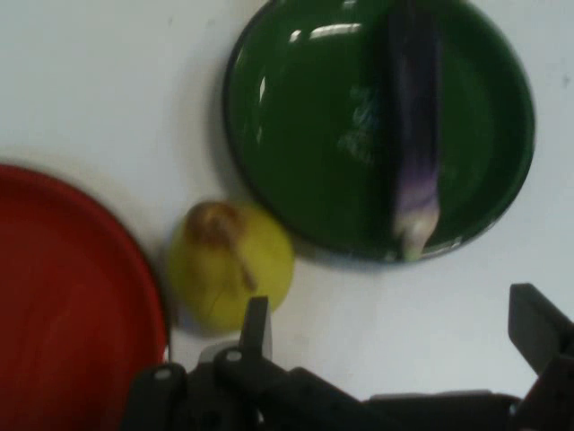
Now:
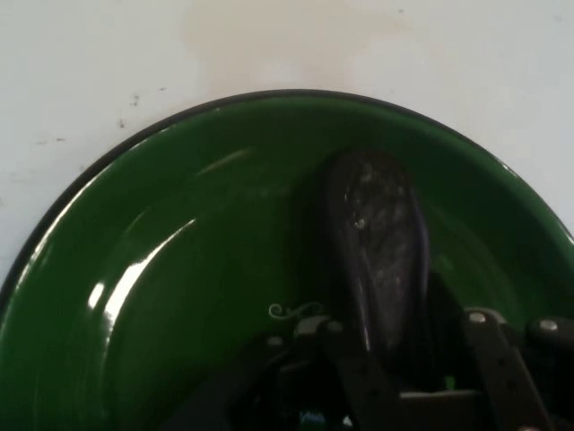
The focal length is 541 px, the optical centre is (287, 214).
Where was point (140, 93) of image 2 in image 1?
out of view
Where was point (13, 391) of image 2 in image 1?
[235, 100]
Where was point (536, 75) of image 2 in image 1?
out of view
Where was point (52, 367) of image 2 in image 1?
[248, 98]
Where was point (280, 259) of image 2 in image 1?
[356, 68]
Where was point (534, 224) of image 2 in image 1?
[497, 57]
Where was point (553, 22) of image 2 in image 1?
out of view
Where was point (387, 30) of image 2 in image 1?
out of view
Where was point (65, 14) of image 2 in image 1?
out of view
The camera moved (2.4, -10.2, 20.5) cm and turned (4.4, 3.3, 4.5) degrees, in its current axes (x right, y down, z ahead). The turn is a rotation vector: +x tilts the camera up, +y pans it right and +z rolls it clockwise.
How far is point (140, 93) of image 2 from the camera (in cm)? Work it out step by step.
Match in image 1: out of view, so can't triangulate
Depth ≈ 24.9 cm
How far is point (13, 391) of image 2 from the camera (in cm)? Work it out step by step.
Match in image 1: (235, 100)
Lens distortion: small
Corrected for the turn = (235, 100) rotated by (-4.4, -3.3, -4.5) degrees = (197, 148)
Parallax in y = 148 − 391 = -243 px
Pixels from centre = 148 − 214 = -66 px
Depth = (focal length × move down − pixels from centre × move ahead) ÷ parallax = (541 × (-10.2) − (-66) × 20.5) ÷ (-243) = (-5518.2 − (-1353)) ÷ (-243) = -4165.2 ÷ (-243) = 17.1 cm
